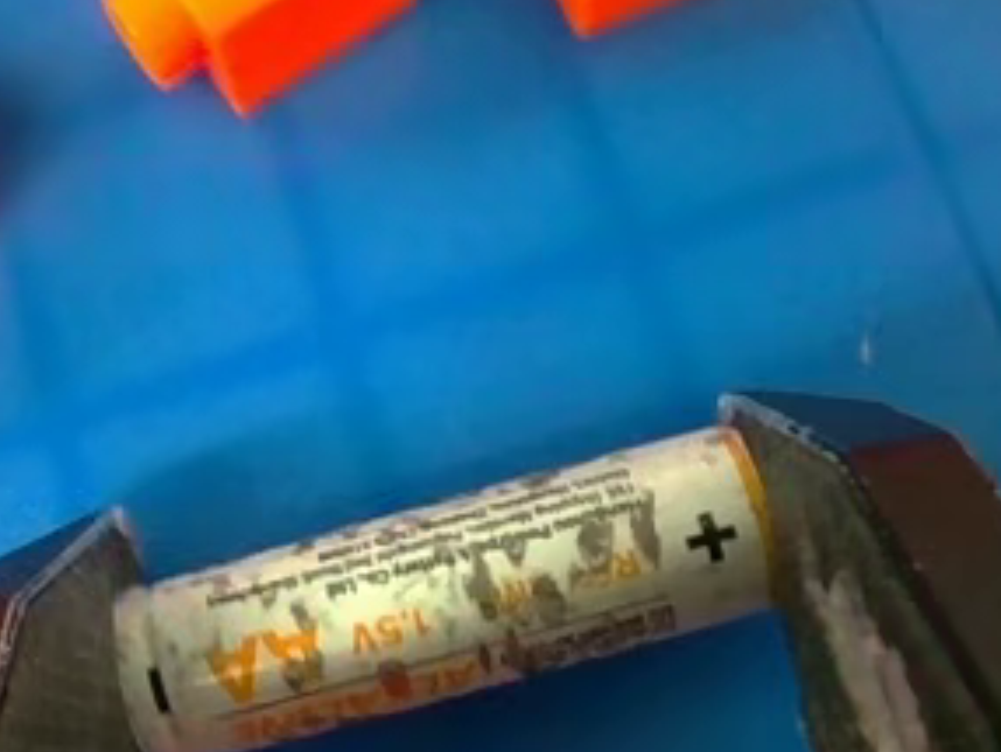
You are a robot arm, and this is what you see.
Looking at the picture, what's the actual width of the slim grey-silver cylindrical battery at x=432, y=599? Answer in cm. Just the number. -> 1.3
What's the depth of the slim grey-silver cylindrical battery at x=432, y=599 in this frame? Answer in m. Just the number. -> 0.096
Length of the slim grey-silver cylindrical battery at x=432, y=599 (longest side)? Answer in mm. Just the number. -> 46
